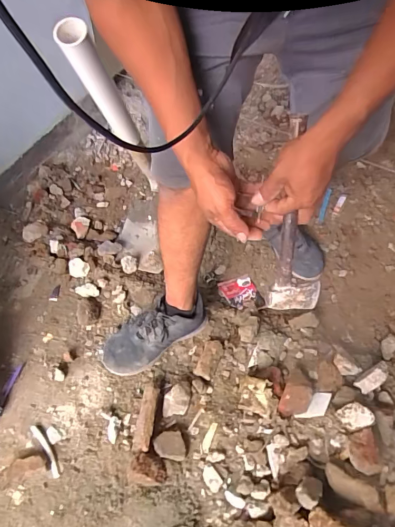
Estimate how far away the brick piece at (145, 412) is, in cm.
77.4
